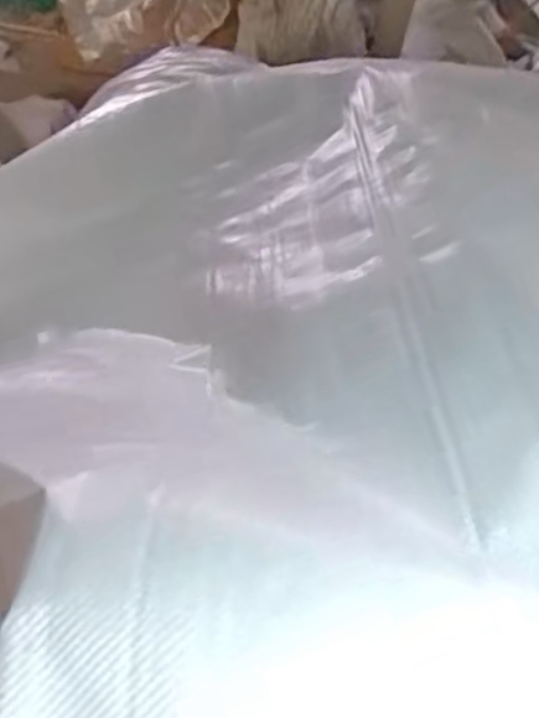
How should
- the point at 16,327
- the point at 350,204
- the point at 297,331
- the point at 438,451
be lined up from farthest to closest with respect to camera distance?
the point at 16,327 > the point at 350,204 > the point at 297,331 > the point at 438,451

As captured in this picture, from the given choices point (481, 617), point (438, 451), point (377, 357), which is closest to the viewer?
point (481, 617)

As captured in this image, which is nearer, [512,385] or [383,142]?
[512,385]

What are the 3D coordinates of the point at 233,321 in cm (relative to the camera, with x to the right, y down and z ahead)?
(-2.0, -2.2, 45.7)

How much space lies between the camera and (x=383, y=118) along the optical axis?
524mm

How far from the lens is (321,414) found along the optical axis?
0.37 meters

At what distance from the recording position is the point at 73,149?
0.62 meters

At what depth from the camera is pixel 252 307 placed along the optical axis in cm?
45.5

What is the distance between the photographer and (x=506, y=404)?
12.60 inches

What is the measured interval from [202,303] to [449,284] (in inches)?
6.28

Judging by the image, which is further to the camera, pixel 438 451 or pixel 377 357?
pixel 377 357

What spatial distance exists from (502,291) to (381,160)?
6.26 inches

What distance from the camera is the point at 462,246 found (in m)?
0.39

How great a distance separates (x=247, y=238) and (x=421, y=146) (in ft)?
0.39

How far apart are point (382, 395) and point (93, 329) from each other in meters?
0.22

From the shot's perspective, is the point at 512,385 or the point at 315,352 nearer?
the point at 512,385

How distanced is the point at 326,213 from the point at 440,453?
0.682ft

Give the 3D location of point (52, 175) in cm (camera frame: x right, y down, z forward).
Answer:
(-17.0, -14.4, 61.8)

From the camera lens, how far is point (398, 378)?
1.172ft

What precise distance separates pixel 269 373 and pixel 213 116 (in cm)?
28.4

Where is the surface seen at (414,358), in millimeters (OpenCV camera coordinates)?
(62, -1, 359)

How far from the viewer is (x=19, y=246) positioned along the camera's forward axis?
0.58 metres

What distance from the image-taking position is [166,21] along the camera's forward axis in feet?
5.66
